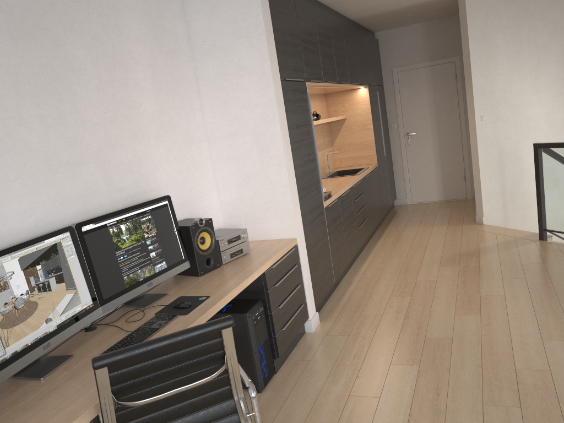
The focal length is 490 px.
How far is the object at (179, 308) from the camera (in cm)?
256.0
